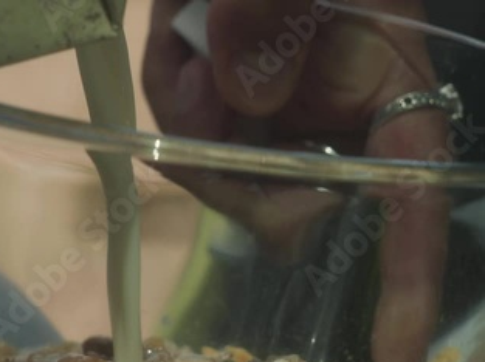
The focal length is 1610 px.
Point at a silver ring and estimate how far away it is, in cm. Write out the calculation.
Position in the image: (422, 101)
Edge pixels: (372, 118), (459, 98)
Apparent size = √((459 - 372)² + (118 - 98)²) = 89 px
Real size ≈ 2.4 cm
Depth = focal length × real size / apparent size = 1610 × 2.4 / 89 = 43.4 cm
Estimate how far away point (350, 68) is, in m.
0.459
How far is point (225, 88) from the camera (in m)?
0.467
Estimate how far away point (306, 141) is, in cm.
45.5
